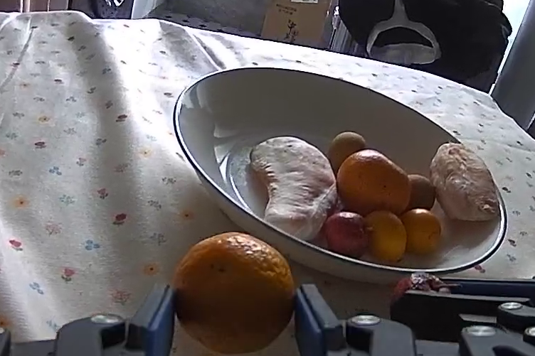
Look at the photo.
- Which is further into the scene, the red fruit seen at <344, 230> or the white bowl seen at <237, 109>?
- The white bowl, by depth.
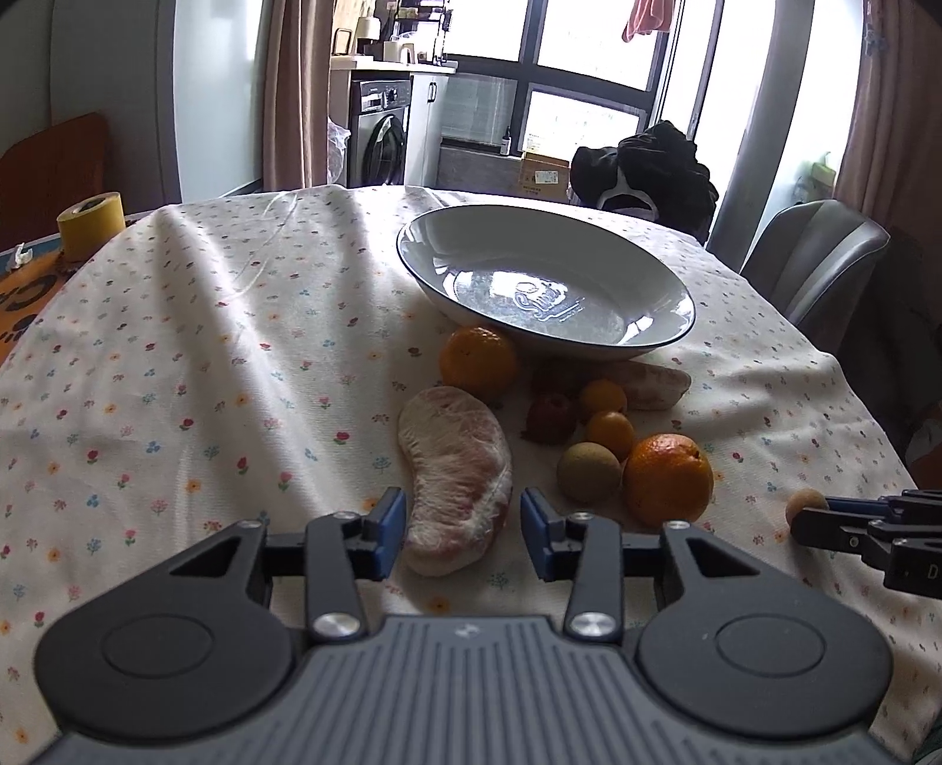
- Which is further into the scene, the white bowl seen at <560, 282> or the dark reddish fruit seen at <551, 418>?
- The white bowl, by depth.
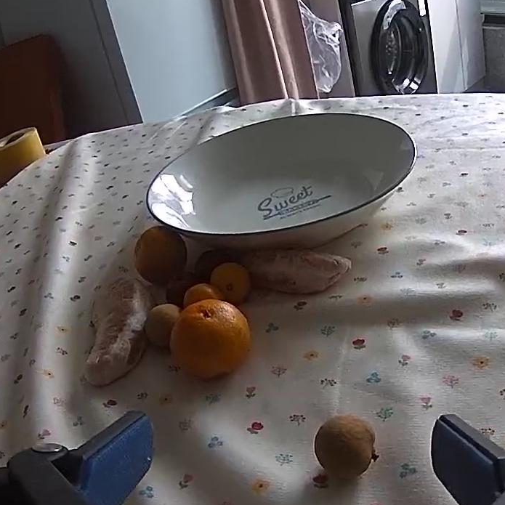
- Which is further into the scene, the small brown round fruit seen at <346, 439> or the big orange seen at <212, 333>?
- The big orange, by depth.
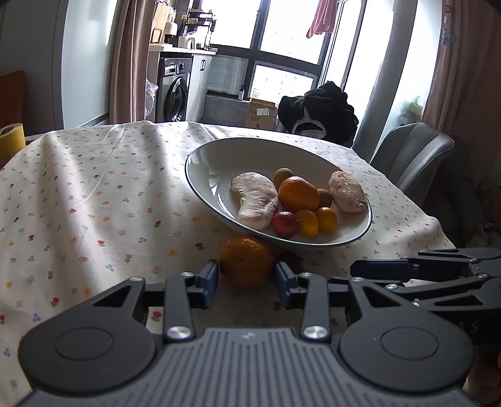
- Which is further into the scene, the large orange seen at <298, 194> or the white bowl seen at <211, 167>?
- The white bowl, by depth.
